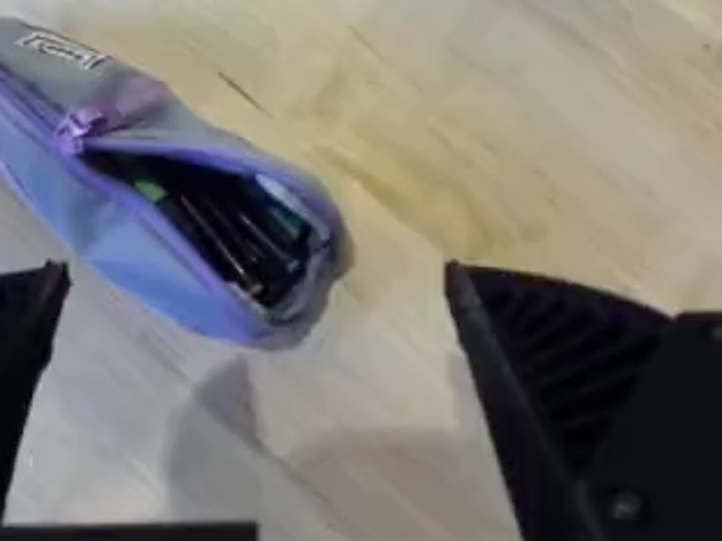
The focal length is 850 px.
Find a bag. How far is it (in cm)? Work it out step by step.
Position in the image: (193, 217)
Endpoints: (80, 251), (175, 99)
Size in pixels = √((175 − 80)² + (251 − 99)²) = 179 px
True size ≈ 8.7 cm
Depth = focal length × true size ÷ size in pixels = 850 × 8.7 ÷ 179 = 41.3 cm
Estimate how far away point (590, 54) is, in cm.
45.3
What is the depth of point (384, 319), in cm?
42.8
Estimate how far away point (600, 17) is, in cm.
45.8
